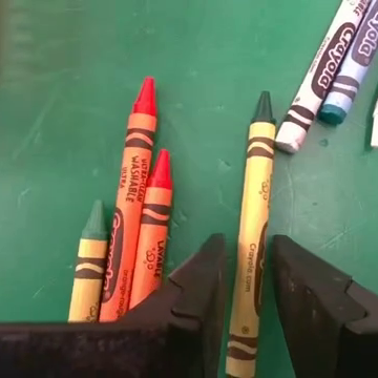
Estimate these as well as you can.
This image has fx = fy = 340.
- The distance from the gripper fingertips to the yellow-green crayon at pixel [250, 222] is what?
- Distance is 11 mm.
